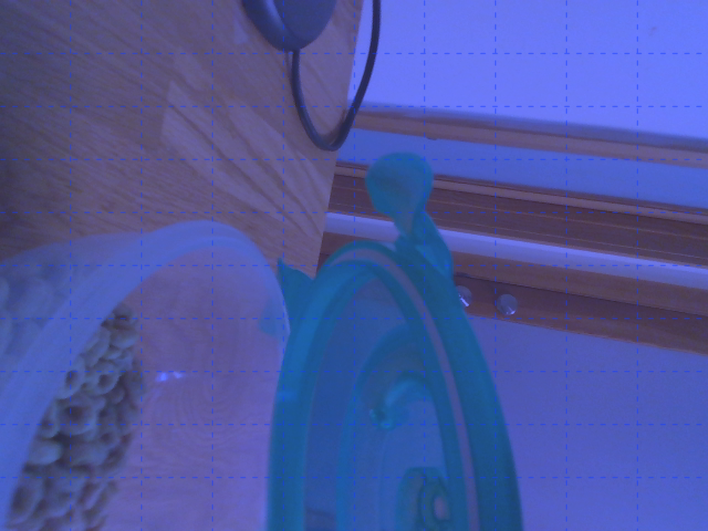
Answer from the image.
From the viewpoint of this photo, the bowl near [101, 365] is 22 cm away.
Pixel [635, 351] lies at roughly 193 cm from the camera.
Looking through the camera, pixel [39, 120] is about 22 cm away.
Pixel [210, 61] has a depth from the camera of 32 cm.
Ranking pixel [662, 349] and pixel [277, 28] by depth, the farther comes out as pixel [662, 349].
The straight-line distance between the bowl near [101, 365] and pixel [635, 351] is 194 cm.
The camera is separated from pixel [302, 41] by 39 cm.
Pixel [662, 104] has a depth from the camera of 80 cm.
